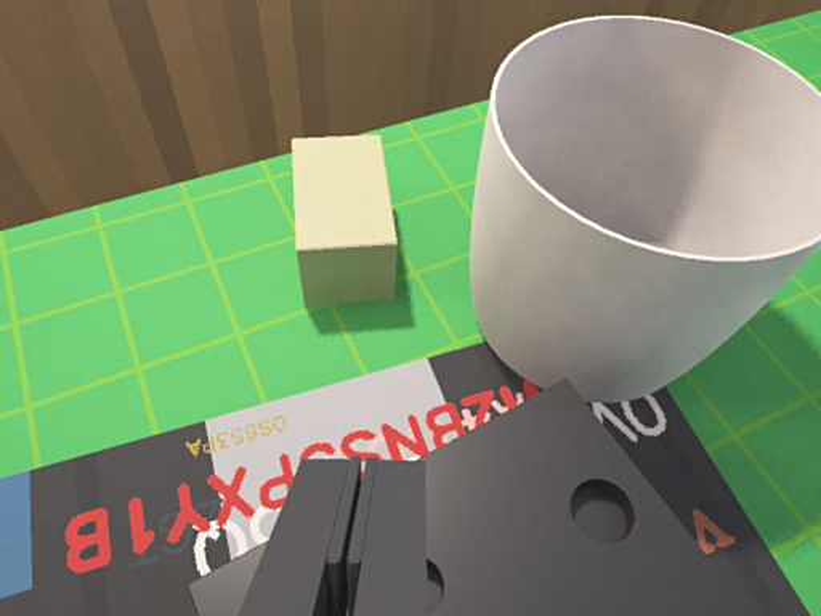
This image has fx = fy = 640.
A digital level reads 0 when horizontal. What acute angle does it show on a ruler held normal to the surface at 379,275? 0 degrees
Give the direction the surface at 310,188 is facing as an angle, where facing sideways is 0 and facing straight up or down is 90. 90 degrees
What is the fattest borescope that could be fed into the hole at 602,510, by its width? 0.8 inches
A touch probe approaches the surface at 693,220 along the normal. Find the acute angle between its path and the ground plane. 7 degrees
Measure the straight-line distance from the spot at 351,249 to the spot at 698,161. 6.4 inches
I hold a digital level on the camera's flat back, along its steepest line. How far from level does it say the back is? 35 degrees
